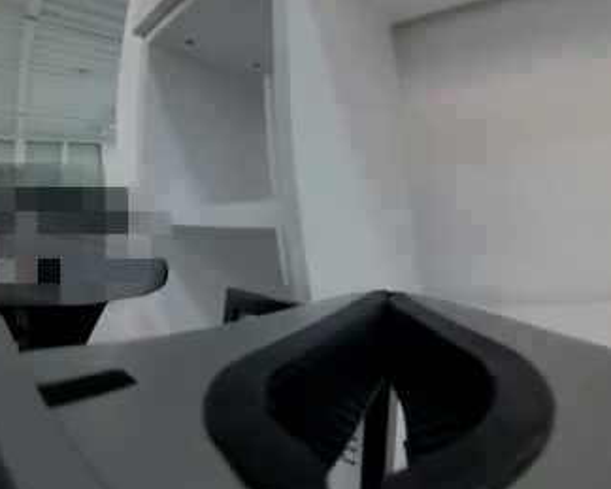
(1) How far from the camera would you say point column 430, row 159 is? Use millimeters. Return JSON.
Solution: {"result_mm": 358}
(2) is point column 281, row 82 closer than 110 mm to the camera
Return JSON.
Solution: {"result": false}
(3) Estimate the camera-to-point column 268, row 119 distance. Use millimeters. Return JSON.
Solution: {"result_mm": 517}
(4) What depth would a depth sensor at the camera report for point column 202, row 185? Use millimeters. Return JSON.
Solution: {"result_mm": 442}
